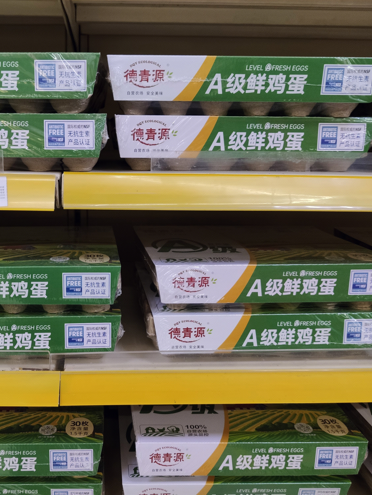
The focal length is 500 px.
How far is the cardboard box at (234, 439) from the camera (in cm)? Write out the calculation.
Edges: (135, 439), (366, 439)
Physical size ≈ 35.9 cm
Apparent size = 366 − 135 = 231 px
Depth = focal length × physical size ÷ apparent size = 500 × 35.9 ÷ 231 = 77.7 cm
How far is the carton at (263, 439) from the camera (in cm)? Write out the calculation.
Edges: (136, 439), (366, 439)
Physical size ≈ 35.7 cm
Apparent size = 366 − 136 = 230 px
Depth = focal length × physical size ÷ apparent size = 500 × 35.7 ÷ 230 = 77.6 cm
